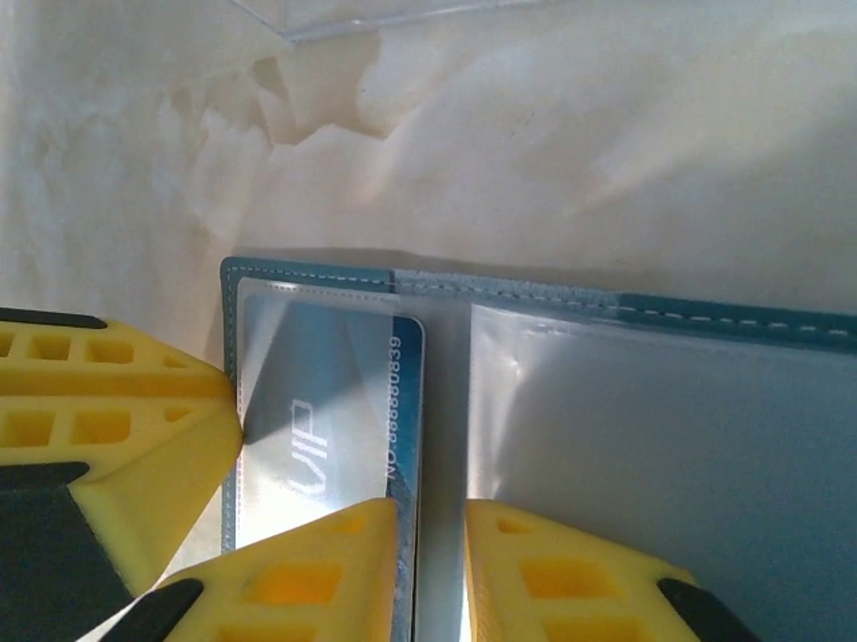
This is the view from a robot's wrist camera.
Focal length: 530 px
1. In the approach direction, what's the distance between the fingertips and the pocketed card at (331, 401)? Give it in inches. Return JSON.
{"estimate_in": 0.9}
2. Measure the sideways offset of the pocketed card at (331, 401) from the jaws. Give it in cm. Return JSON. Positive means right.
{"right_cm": -2.1}
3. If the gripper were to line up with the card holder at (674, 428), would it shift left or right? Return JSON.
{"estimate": "right"}
